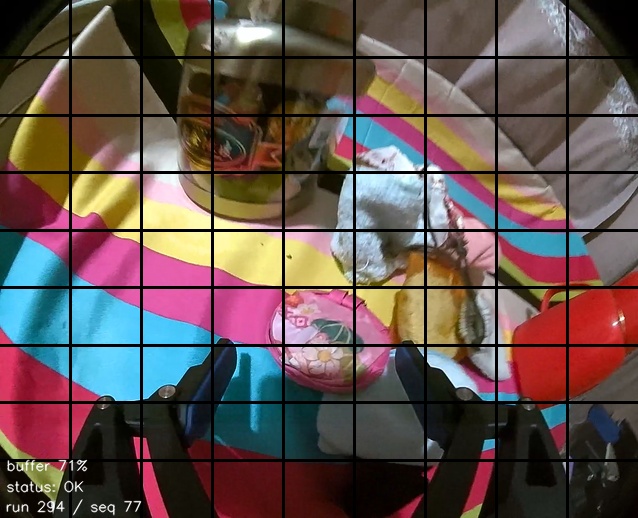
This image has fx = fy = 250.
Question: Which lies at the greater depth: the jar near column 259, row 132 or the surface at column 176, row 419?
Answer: The jar near column 259, row 132.

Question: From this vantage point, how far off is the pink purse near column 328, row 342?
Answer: Approx. 0.12 m.

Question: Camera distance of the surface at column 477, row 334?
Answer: Approx. 0.14 m.

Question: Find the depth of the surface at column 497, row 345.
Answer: Approx. 0.20 m.

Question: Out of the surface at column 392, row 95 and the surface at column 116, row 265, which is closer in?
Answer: The surface at column 116, row 265.

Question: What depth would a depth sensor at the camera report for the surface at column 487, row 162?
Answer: Approx. 0.37 m.

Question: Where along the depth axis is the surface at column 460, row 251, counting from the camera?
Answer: Approx. 0.17 m.

